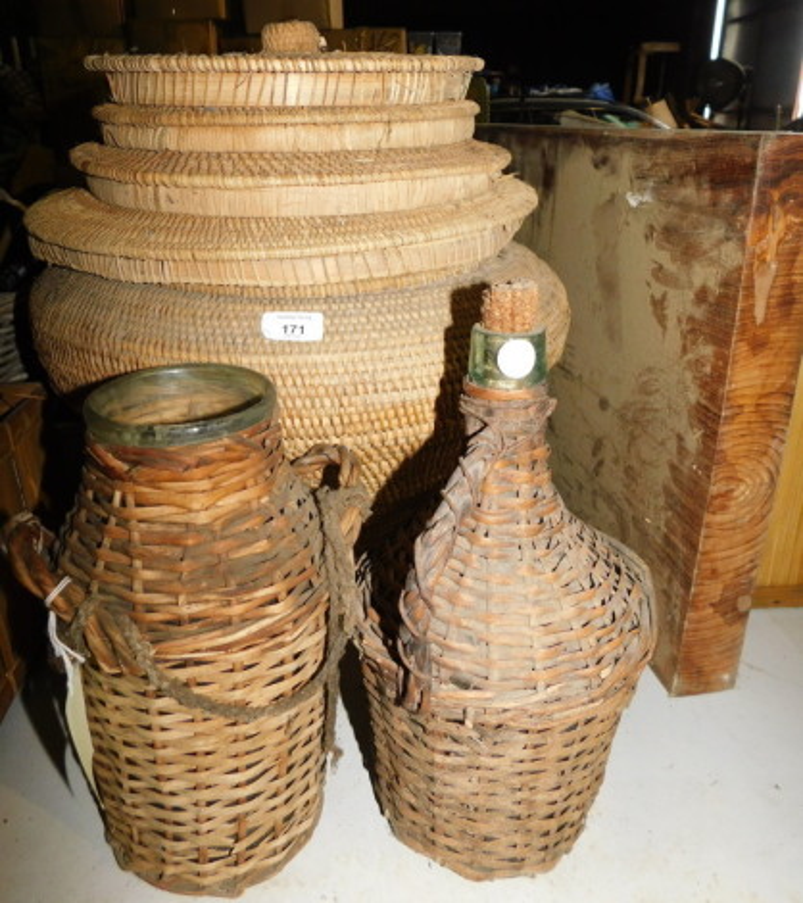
Prompt: Who's farther from the camera here, the wicker-covered jar @ (504,636) or the spot at pixel (440,417)?
Response: The spot at pixel (440,417)

Prompt: The round flat basket lid @ (275,241) is how far from the camera? Report lengths in cm. No need to be exact. Say it as you would aloud.
Response: Ninety-eight centimetres

Prompt: Figure out whether the spot at pixel (567,581) or the spot at pixel (125,314) is nearer the camera.
Response: The spot at pixel (567,581)

Prompt: How far does the spot at pixel (419,219) lie from the point of view of this shot? Report lengths in cm. No need to be exact. Say it as you would aloud.
Response: One hundred three centimetres

Prompt: Please give distance of the spot at pixel (440,417) from the wicker-covered jar @ (504,636). Report lengths in cm. No need to be exact. Say it as you would aloud.
Response: Twenty-five centimetres

